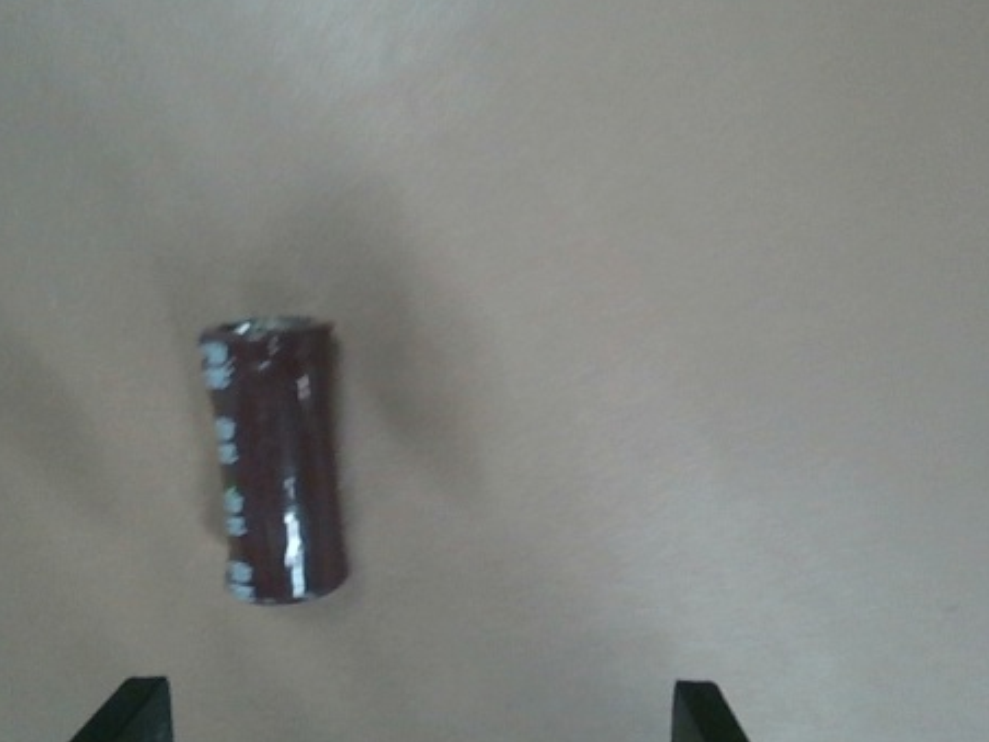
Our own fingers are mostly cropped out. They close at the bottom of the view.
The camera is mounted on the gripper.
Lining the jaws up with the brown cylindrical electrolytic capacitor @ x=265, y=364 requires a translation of 3.4 cm left and 6.9 cm up.
